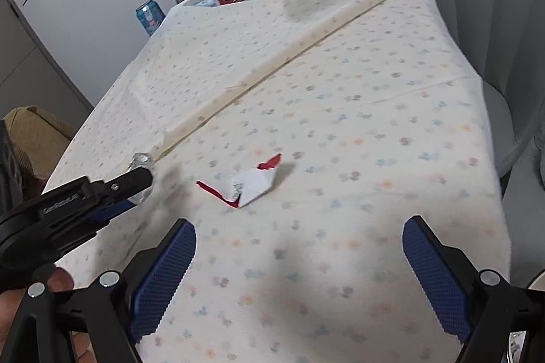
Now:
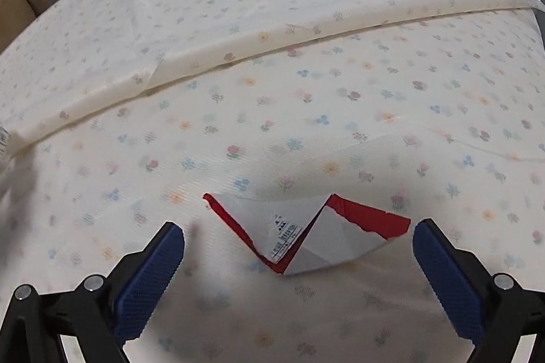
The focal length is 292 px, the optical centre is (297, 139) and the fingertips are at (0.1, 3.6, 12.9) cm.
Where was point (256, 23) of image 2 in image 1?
[215, 93]
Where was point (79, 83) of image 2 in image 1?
[122, 164]
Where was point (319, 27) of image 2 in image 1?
[244, 81]
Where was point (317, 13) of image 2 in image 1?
[247, 72]
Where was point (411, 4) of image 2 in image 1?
[301, 38]
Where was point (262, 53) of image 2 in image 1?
[220, 109]
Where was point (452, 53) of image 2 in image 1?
[337, 55]
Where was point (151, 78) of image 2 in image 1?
[163, 144]
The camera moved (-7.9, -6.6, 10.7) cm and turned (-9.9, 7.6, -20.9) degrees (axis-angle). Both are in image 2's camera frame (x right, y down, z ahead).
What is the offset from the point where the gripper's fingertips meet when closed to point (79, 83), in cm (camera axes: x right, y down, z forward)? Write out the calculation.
In image 1: (122, 164)
Lens distortion: large, but it has little effect on this depth
Corrected for the turn = (122, 164) rotated by (9.9, -7.6, 20.9) degrees = (73, 35)
Shift in y = 35 - 83 = -48 px
Pixels from centre = 35 - 139 = -104 px
Depth = (focal length * move down - pixels from centre * move ahead) / shift = (292 * (-6.6) - (-104) * 10.7) / (-48) = (-1927.2 - (-1112.8)) / (-48) = -814.4 / (-48) = 17.0 cm
Right of the camera ≈ -16.3 cm
Down from the camera ≈ -4.2 cm
From the fingertips = (right, down, depth) - fingertips = (-16.3, -4.2, 17.0) - (0.1, 3.6, 12.9) = (-16.4, -7.8, 4.1) cm
Between the fingers? no
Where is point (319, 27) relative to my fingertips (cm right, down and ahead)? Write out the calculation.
In image 1: (244, 81)
Lens distortion: small
Corrected for the turn = (244, 81) rotated by (9.9, -7.6, 20.9) degrees = (236, 0)
Shift in x = 236 - 319 = -83 px
Pixels from centre = 236 - 297 = -61 px
Depth = (focal length * move right - pixels from centre * move ahead) / shift = (292 * (-7.9) - (-61) * 10.7) / (-83) = (-2306.8 - (-652.7)) / (-83) = -1654.1 / (-83) = 19.9 cm
Right of the camera ≈ 1.6 cm
Down from the camera ≈ -8.2 cm
From the fingertips = (right, down, depth) - fingertips = (1.6, -8.2, 19.9) - (0.1, 3.6, 12.9) = (1.5, -11.8, 7.0) cm
Between the fingers? no
